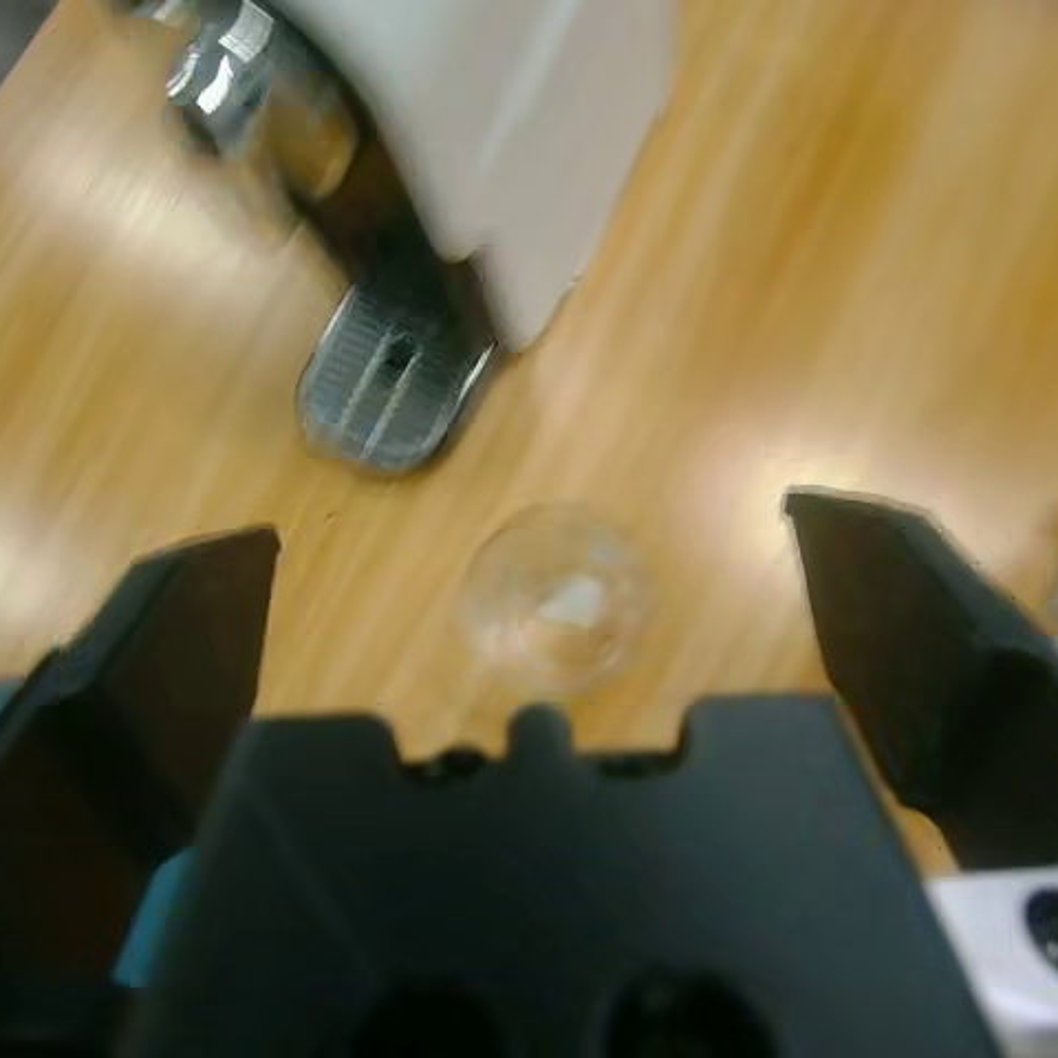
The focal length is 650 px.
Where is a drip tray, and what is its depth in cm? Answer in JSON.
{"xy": [393, 375], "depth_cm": 32.7}
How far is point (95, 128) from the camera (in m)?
0.406
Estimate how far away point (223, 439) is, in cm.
36.1
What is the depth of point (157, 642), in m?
0.083
